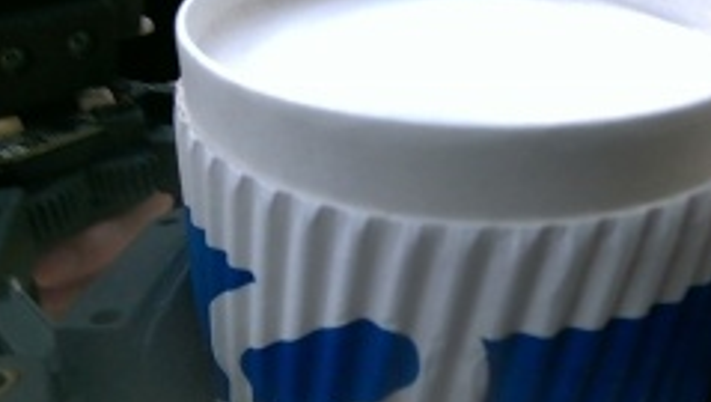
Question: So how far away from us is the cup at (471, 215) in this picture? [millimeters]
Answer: roughly 51 millimeters

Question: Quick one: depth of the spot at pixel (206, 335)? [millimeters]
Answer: roughly 72 millimeters

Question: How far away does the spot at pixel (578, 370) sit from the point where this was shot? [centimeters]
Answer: roughly 5.7 centimeters

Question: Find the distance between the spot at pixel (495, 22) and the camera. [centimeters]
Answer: roughly 7.5 centimeters

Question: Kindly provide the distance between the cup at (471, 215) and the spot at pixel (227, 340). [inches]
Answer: roughly 1.2 inches

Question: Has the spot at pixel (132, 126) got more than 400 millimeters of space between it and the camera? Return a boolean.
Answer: false

